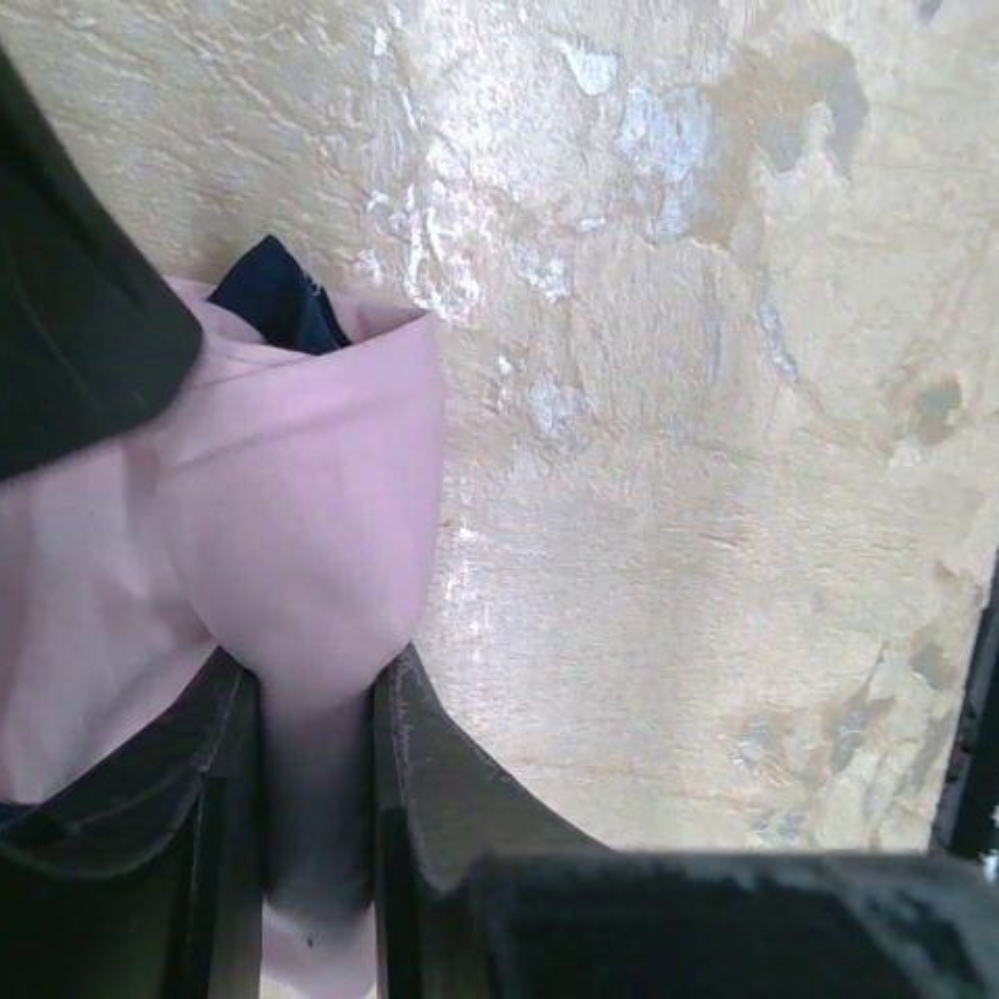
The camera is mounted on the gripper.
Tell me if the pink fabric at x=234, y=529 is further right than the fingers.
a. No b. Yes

a. No

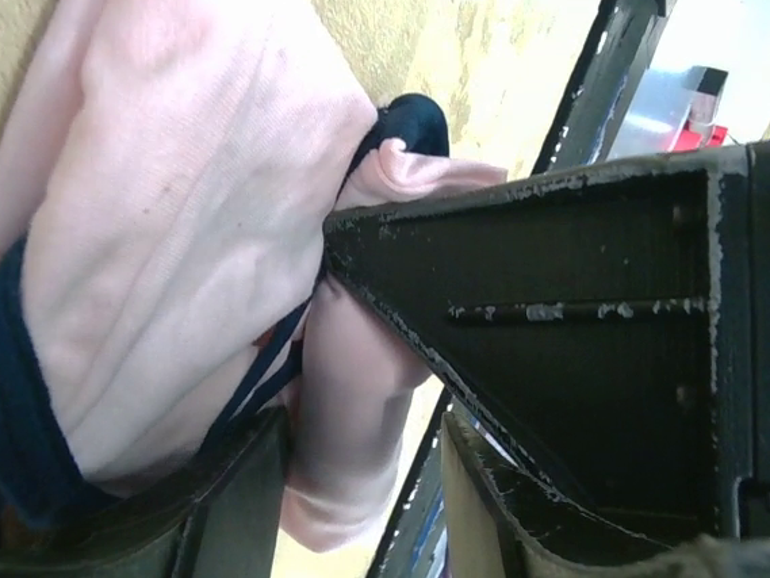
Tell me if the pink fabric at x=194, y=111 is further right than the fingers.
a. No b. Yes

a. No

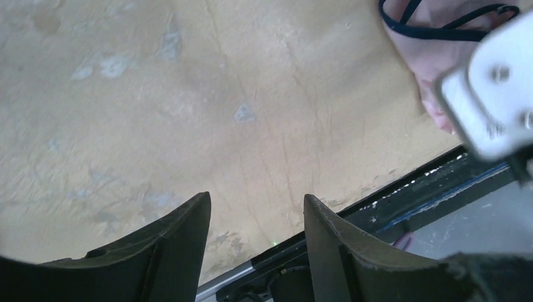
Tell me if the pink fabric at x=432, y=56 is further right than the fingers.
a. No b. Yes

b. Yes

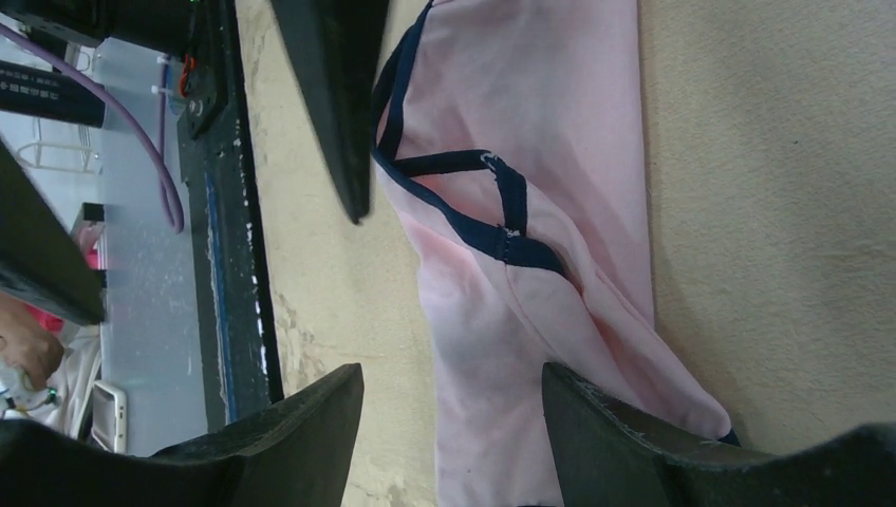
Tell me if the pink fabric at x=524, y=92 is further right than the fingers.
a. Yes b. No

a. Yes

